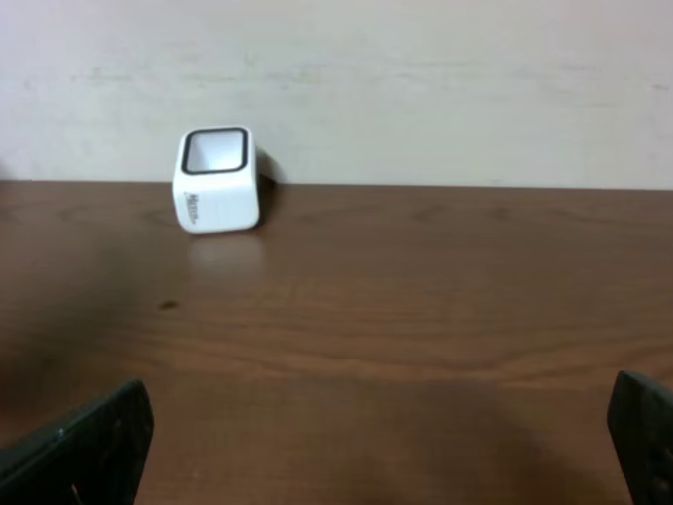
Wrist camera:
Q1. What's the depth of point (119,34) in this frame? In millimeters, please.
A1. About 570 millimeters from the camera.

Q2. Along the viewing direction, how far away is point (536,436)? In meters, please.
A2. It's 0.269 meters away.

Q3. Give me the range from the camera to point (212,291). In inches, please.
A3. 16.8 inches from the camera.

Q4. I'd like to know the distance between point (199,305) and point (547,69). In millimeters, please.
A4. I'd say 456 millimeters.

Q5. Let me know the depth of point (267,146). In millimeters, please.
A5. Approximately 615 millimeters.

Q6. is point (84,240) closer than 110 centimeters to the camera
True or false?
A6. True.

